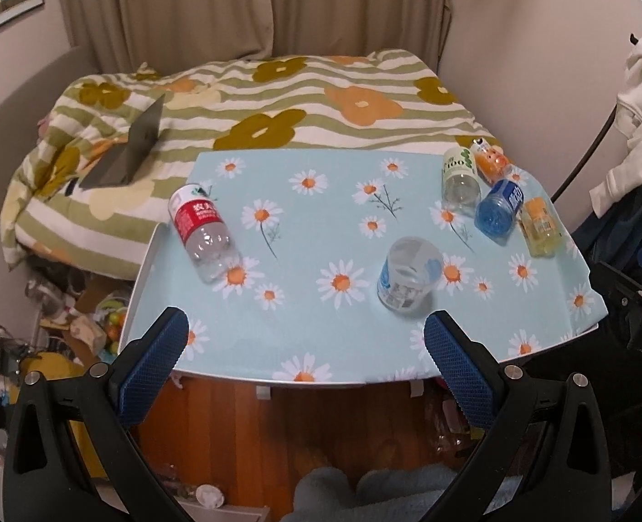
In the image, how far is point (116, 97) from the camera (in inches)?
31.52

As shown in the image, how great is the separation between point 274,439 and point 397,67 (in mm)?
1703

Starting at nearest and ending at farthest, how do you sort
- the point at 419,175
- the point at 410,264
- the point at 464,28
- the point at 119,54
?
the point at 410,264, the point at 419,175, the point at 464,28, the point at 119,54

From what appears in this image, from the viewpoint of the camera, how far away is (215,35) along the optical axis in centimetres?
107.1

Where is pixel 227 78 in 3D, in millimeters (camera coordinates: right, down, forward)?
(-429, -832, 1044)

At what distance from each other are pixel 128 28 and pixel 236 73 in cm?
83.4

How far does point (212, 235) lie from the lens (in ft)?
1.054

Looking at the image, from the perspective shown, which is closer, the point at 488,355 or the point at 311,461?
the point at 488,355

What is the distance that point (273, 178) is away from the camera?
0.448m

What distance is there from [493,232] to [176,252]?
480 millimetres

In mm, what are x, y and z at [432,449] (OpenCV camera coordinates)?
(421, 717, 822)

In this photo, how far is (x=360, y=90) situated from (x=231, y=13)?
84.1 centimetres

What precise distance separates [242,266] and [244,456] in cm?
85.5

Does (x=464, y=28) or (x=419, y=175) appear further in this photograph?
(x=464, y=28)

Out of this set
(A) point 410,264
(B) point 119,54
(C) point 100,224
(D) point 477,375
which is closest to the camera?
(D) point 477,375

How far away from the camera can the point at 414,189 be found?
0.443 m

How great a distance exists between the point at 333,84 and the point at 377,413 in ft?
4.173

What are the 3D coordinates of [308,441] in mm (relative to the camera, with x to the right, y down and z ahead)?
(-36, 646, 852)

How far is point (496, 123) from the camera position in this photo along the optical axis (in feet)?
3.067

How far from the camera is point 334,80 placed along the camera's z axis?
0.983 meters

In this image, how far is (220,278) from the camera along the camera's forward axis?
350mm

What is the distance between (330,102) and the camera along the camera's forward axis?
0.873 meters

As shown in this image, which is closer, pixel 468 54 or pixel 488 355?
pixel 488 355
